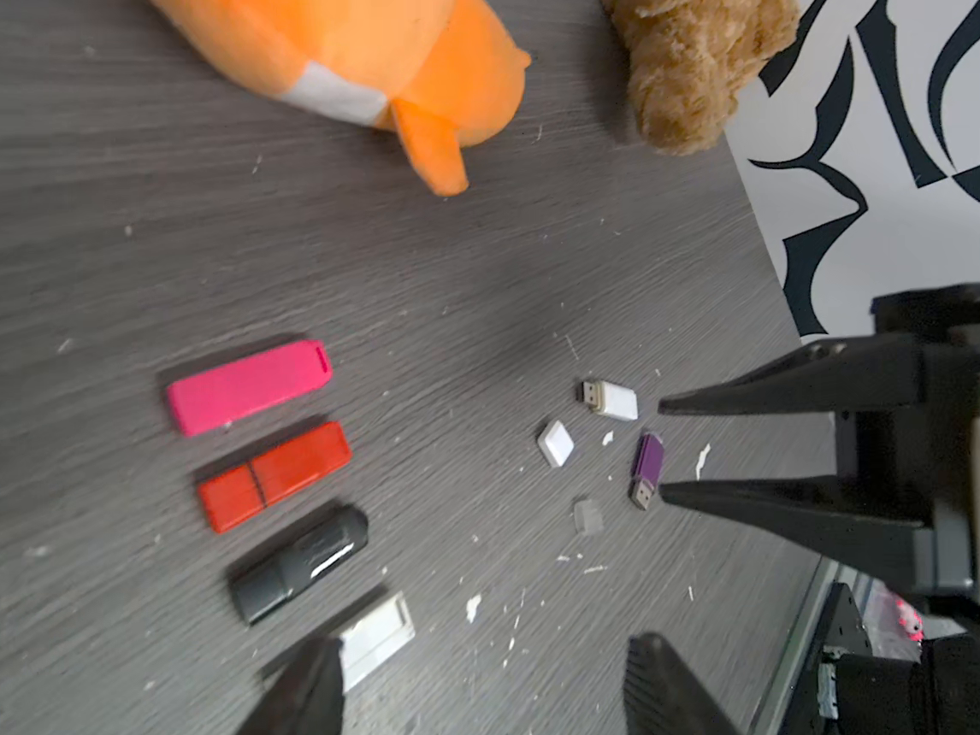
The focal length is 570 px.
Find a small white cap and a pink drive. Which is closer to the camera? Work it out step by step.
Small white cap: at (553, 440), depth ≈ 30.8 cm
Pink drive: at (233, 391), depth ≈ 20.1 cm
Depths: 20.1 < 30.8
Closer to the camera: pink drive
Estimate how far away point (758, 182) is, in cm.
66.7
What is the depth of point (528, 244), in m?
0.346
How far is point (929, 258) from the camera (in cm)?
58.3
